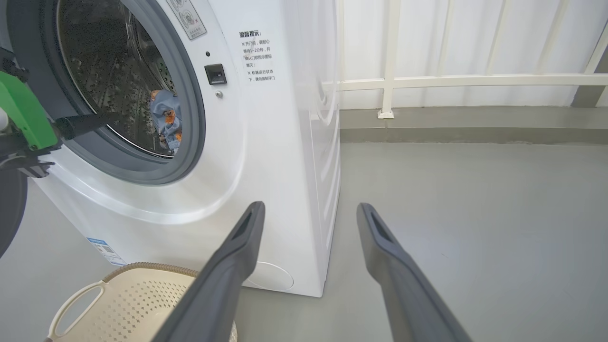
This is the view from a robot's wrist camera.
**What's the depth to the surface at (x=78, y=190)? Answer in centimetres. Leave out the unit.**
42.4

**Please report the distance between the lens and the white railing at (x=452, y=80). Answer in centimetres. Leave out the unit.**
88.9

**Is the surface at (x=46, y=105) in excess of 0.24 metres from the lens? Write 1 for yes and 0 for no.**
1

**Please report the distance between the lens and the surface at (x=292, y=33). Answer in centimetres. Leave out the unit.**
21.9

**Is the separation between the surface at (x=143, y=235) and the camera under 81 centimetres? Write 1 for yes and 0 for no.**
1

